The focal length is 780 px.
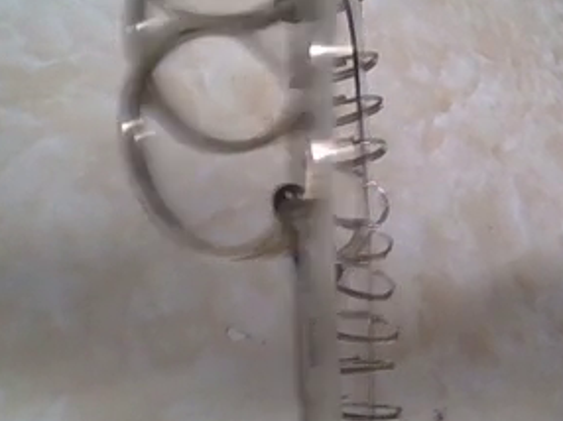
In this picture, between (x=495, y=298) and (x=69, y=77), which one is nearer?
(x=69, y=77)

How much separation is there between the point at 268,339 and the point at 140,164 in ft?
0.279

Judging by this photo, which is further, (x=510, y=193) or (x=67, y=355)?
(x=510, y=193)

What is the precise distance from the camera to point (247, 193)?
329 mm

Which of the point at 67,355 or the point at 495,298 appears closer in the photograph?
the point at 67,355

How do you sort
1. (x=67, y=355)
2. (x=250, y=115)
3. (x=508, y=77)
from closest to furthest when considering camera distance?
1. (x=67, y=355)
2. (x=250, y=115)
3. (x=508, y=77)

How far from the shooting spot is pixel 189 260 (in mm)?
298

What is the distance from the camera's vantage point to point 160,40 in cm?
32.4

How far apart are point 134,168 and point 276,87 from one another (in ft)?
0.302

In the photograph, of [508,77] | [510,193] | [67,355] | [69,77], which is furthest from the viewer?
[508,77]

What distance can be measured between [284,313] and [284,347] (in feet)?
0.046

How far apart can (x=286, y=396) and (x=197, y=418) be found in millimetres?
43

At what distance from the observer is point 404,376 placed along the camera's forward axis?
355 millimetres

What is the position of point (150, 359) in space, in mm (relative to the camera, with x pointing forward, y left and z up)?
(274, 46, -52)

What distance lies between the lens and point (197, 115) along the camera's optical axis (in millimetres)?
324

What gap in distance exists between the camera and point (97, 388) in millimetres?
257

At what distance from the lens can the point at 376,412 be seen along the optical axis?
337 mm

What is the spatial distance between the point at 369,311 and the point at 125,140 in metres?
0.135

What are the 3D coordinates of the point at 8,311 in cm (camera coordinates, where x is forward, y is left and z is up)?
(24.7, 8.5, -3.2)

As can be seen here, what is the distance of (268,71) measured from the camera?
14.16 inches

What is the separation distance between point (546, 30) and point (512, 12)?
0.047 metres

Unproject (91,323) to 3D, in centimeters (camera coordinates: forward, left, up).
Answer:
(26.3, 6.4, -3.8)

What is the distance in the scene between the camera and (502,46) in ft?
1.719
